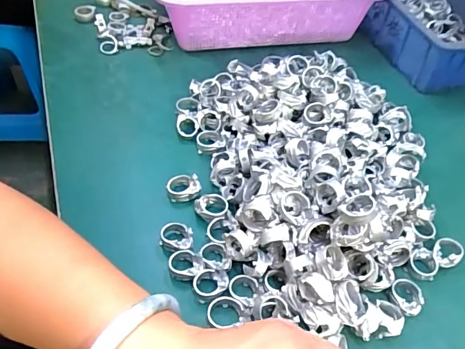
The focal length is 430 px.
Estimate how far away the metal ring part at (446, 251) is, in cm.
36.7
